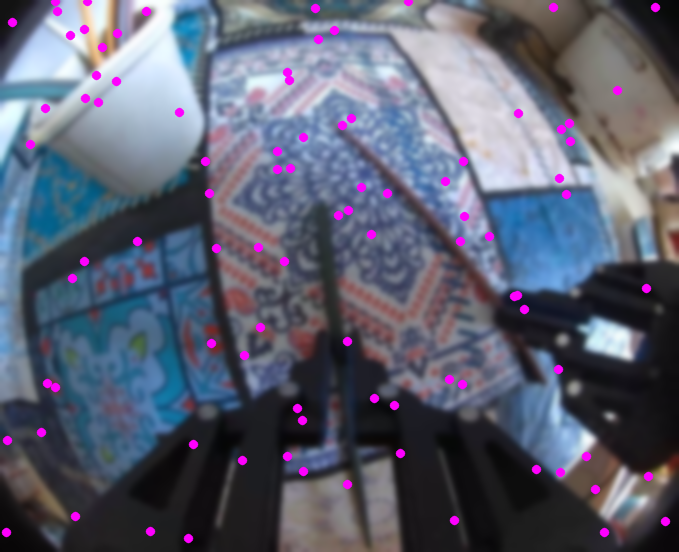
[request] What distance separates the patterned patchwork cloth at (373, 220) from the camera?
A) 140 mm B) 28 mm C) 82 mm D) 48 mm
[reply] A
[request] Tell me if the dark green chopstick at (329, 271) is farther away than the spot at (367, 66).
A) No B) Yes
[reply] A
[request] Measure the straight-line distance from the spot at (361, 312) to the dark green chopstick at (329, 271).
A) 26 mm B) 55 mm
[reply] A
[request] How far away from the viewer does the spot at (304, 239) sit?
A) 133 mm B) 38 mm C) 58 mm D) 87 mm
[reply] A
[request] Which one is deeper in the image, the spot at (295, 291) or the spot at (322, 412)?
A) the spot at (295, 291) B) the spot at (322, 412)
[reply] A
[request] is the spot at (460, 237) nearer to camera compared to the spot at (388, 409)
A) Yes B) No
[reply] B
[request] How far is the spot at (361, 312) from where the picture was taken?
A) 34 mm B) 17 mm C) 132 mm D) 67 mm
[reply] C
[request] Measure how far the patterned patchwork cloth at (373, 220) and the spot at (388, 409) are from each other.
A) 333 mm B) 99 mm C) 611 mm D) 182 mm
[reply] B
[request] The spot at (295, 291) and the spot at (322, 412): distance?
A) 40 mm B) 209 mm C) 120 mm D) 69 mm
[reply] D
